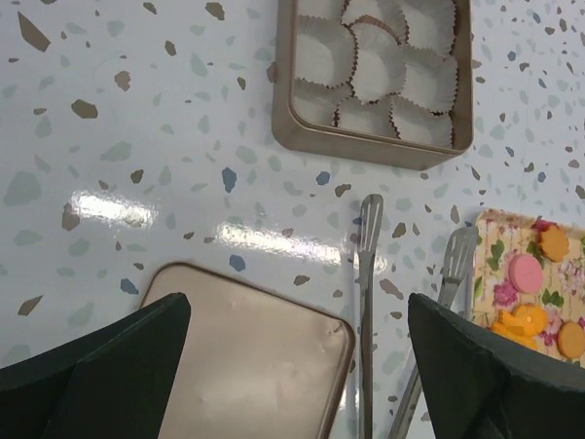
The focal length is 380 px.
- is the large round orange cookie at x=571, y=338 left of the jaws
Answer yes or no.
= no
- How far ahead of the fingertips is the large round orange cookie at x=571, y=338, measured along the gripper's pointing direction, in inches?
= 4.8
